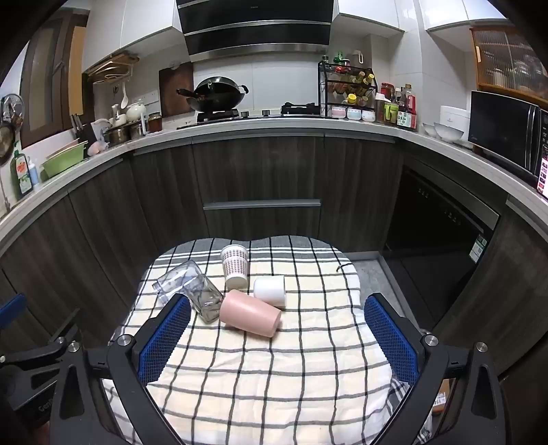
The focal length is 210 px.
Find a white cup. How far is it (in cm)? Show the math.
Position in the image: (271, 290)
Opposite edges: (252, 292), (285, 292)
Size in pixels = 285 − 252 = 33 px
Actual size ≈ 6.8 cm
Distance = focal length × actual size ÷ size in pixels = 210 × 6.8 ÷ 33 = 43.3 cm
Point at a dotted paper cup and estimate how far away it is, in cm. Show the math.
Position in the image: (235, 266)
Opposite edges: (222, 267), (247, 267)
Size in pixels = 247 − 222 = 25 px
Actual size ≈ 6.1 cm
Distance = focal length × actual size ÷ size in pixels = 210 × 6.1 ÷ 25 = 51.2 cm
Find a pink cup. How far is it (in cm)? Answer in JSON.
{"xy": [250, 313], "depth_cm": 37.1}
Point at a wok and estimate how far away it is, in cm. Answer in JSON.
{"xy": [219, 92], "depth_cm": 85.4}
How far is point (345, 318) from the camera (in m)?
0.415
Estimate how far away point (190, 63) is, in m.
1.001
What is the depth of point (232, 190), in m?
0.990
